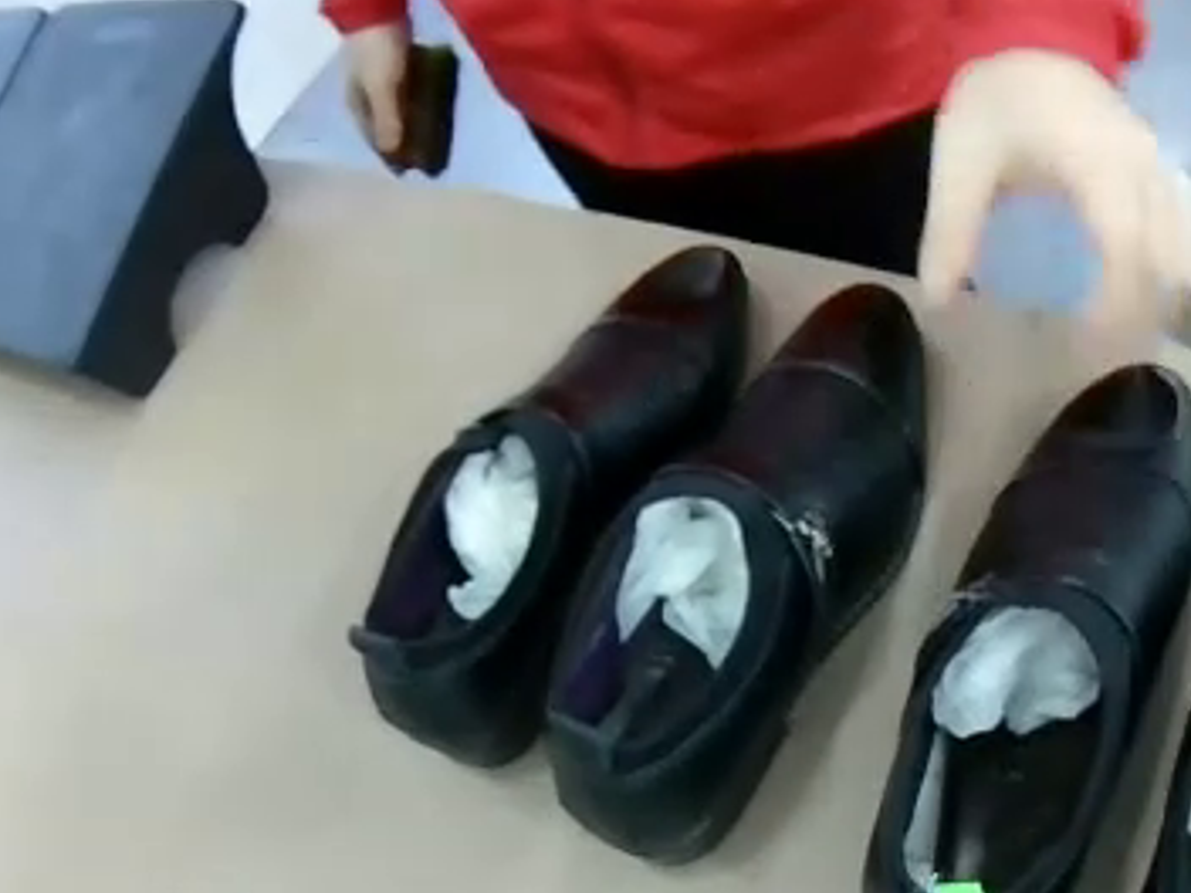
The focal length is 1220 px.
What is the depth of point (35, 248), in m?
0.702
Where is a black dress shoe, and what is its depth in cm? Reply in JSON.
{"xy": [800, 498], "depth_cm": 44.2}
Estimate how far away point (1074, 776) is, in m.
0.367
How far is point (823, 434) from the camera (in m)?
0.470
